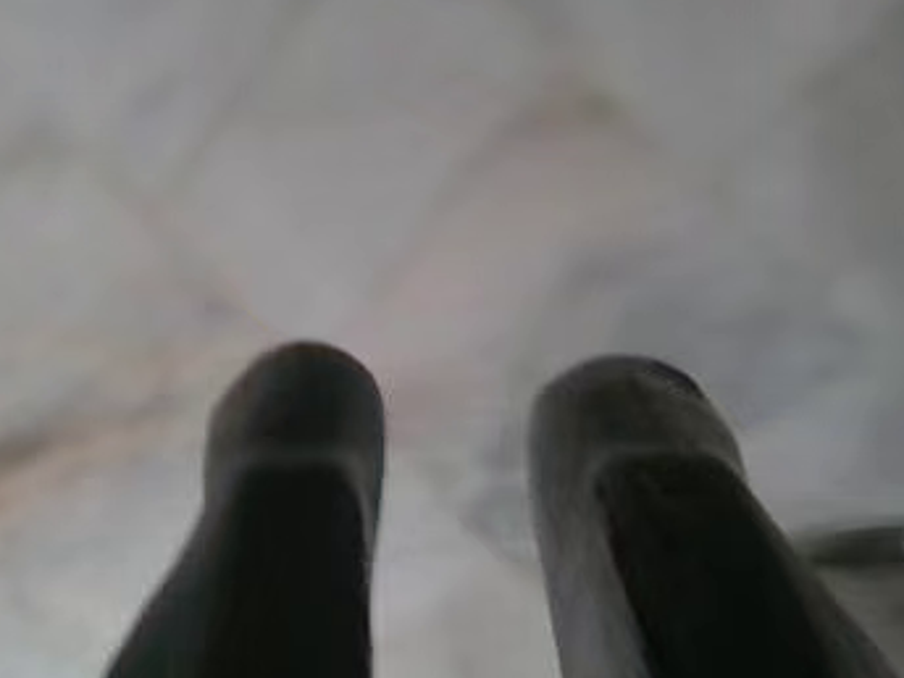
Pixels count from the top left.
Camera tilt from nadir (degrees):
10
